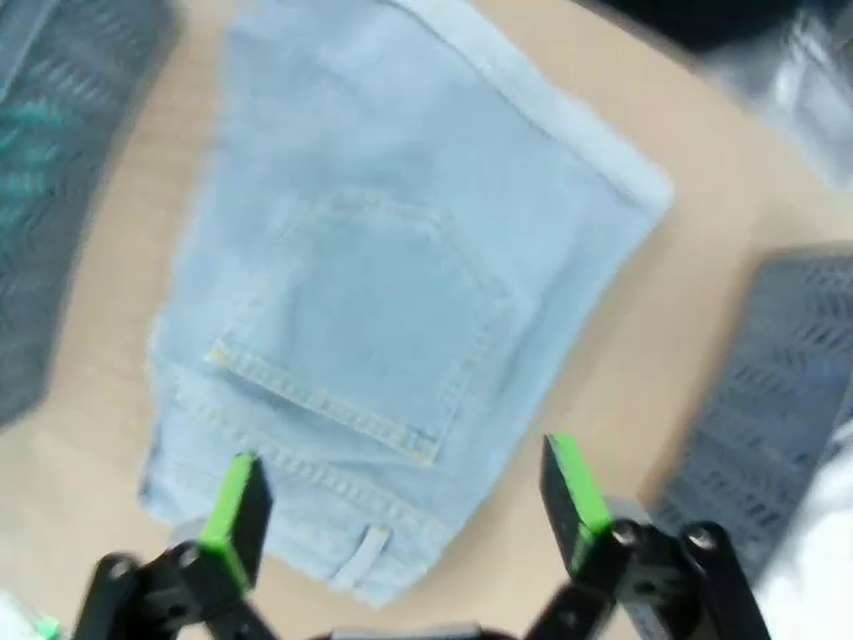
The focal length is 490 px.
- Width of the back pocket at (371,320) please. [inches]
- I'd put it at 4.7 inches.
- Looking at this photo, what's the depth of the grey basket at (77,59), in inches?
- I'd estimate 6.4 inches.
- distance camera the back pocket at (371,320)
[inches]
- I'd estimate 9.8 inches.
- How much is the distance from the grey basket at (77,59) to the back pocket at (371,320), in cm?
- It's about 20.7 centimetres.
